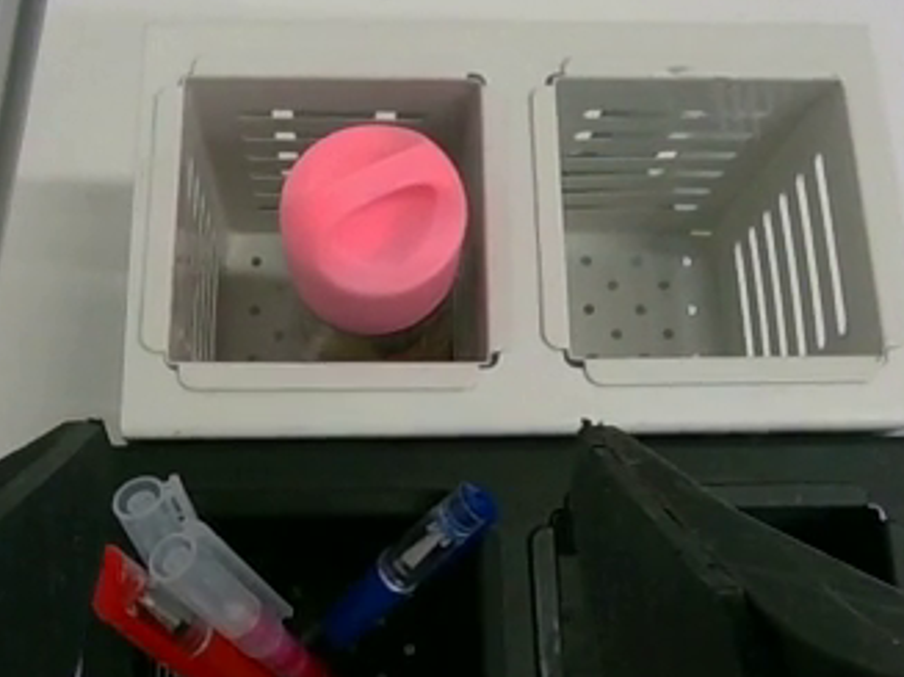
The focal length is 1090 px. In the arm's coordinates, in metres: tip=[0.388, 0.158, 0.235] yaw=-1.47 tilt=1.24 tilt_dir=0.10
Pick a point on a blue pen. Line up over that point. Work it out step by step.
Blue pen: pixel (465, 509)
Where the gripper would land: (355, 564)
Error right in the picture ≈ 0.024 m
Error up in the picture ≈ 0.008 m
Picture right, in the arm's axes = (cos(yaw), sin(yaw)) = (cos(-1.47), sin(-1.47)) = (0.101, -0.995)
Picture up, in the arm's axes = (-sin(yaw), cos(yaw)) = (0.995, 0.101)
Move = error right * picture right + error up * picture up = 0.024 * (0.101, -0.995) + 0.008 * (0.995, 0.101) = (0.010, -0.023) m
Goal = tip + move = (0.388, 0.158) + (0.010, -0.023) = (0.398, 0.135) m
Length of the move = sqrt(0.010^2 + (-0.023)^2) = 0.025 m
Already lined up (within 0.02 m)? 0.025 >= 0.02, so no
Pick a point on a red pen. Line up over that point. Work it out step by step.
Red pen: pixel (158, 625)
Where the gripper would land: (355, 564)
Error right in the picture ≈ -0.041 m
Error up in the picture ≈ -0.015 m
Picture right, in the arm's axes = (cos(yaw), sin(yaw)) = (cos(-1.47), sin(-1.47)) = (0.101, -0.995)
Picture up, in the arm's axes = (-sin(yaw), cos(yaw)) = (0.995, 0.101)
Move = error right * picture right + error up * picture up = -0.041 * (0.101, -0.995) + (-0.015) * (0.995, 0.101) = (-0.019, 0.039) m
Goal = tip + move = (0.388, 0.158) + (-0.019, 0.039) = (0.369, 0.197) m
Length of the move = sqrt((-0.019)^2 + 0.039^2) = 0.043 m
Already lined up (within 0.02 m)? 0.043 >= 0.02, so no
